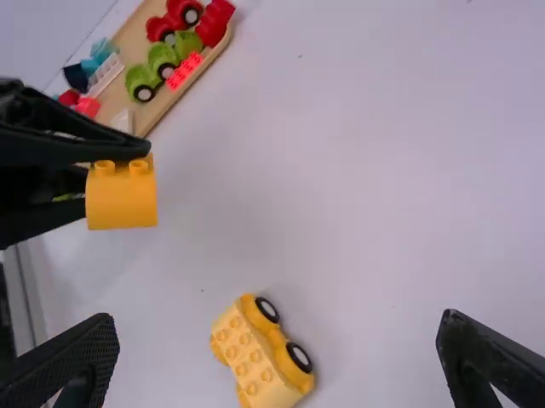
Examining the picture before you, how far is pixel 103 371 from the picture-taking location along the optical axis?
0.088 metres

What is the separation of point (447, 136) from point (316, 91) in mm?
144

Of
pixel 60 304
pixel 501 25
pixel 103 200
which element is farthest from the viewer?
pixel 60 304

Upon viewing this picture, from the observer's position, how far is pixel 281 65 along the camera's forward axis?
0.397 meters

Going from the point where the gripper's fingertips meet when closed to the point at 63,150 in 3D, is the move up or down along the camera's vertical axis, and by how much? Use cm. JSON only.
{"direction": "up", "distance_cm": 6.2}

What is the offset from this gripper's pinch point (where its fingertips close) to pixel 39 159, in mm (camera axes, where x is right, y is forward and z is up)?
(-112, 62, 58)

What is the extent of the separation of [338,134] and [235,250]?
0.510 ft

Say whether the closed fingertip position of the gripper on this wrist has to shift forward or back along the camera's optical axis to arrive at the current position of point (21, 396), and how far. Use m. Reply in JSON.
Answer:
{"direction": "back", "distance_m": 0.033}

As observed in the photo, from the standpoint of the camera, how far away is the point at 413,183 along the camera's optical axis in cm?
28.1

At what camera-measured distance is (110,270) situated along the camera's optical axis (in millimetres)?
419

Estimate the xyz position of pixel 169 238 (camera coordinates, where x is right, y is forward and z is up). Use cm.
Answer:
(-12.2, 39.0, -3.6)

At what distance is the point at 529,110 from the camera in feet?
0.847

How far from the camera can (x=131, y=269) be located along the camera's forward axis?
15.83 inches

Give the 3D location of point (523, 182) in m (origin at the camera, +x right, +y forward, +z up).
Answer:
(0.185, 0.244, 0.019)

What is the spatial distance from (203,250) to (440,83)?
28.3 cm

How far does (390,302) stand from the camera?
0.851 feet

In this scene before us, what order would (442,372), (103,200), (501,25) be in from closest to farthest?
(103,200), (442,372), (501,25)

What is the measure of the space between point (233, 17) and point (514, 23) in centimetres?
34.3

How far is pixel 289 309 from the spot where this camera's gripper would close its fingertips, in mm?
208

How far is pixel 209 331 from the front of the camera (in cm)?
32.5

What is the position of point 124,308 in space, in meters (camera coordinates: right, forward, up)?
(-0.173, 0.387, -0.118)

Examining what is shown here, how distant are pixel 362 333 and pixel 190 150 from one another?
0.294 meters

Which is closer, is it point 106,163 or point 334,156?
point 106,163

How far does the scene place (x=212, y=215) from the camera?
37.1 centimetres

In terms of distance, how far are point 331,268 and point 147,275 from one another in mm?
220

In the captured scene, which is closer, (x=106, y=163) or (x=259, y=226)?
(x=106, y=163)

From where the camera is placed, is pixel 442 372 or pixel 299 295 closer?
pixel 442 372
